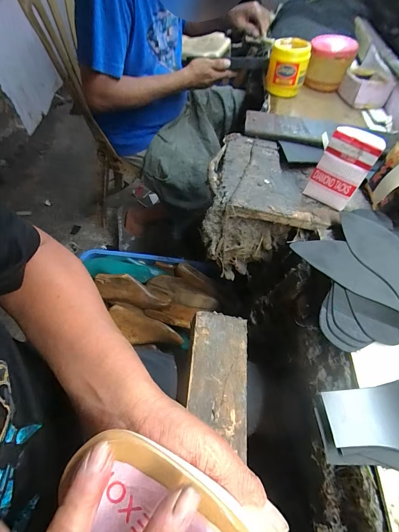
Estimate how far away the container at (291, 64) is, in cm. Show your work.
Opposite edges: (294, 37), (280, 98)
True size ≈ 16.1 cm
Apparent size = √((294 - 280)² + (98 - 37)²) = 63 px
Focal length ≈ 280 px
Depth = focal length · true size / apparent size = 280 · 16.1 / 63 = 71.6 cm
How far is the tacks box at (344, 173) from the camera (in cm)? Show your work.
Opposite edges: (364, 130), (325, 205)
True size ≈ 13.5 cm
Apparent size = √((364 - 325)² + (205 - 130)²) = 85 px
Depth = focal length · true size / apparent size = 280 · 13.5 / 85 = 44.5 cm
